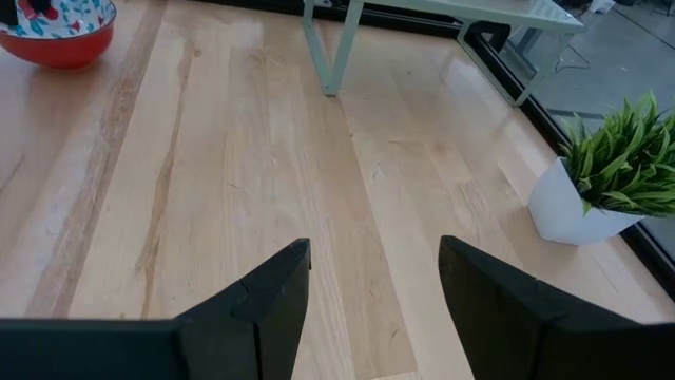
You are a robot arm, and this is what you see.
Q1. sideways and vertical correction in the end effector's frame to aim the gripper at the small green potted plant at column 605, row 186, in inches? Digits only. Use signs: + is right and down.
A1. [+8.5, +1.6]

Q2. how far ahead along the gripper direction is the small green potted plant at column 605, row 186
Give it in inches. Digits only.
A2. 6.9

